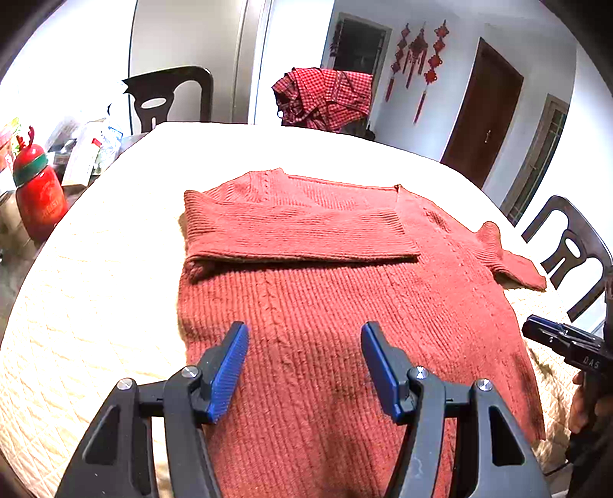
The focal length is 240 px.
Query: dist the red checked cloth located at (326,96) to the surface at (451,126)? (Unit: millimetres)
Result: approx. 1764 millimetres
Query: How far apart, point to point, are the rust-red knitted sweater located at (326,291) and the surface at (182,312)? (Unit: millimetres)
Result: approx. 107 millimetres
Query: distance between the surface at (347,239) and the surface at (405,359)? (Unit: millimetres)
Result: approx. 165 millimetres
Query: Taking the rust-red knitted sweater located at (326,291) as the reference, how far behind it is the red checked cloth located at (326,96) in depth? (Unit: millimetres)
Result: approx. 713 millimetres
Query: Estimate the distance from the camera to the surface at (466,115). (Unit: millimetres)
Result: approx. 1658 millimetres
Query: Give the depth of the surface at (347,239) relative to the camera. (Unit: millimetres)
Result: approx. 237 millimetres
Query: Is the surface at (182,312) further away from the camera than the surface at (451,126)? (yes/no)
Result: no
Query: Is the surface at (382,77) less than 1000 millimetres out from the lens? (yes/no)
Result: no
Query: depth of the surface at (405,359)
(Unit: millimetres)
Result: approx. 84 millimetres
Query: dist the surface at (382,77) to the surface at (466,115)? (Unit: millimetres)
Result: approx. 1582 millimetres
